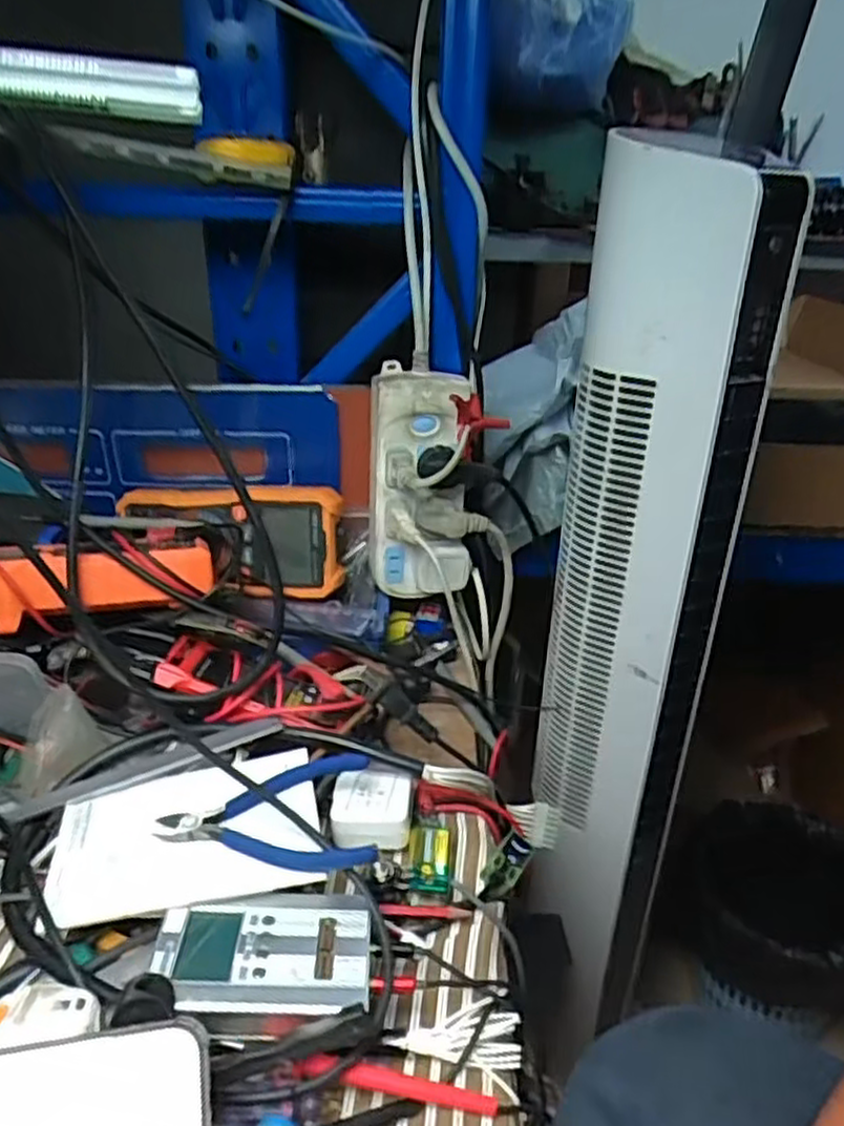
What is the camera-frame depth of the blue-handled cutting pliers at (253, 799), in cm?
43.1
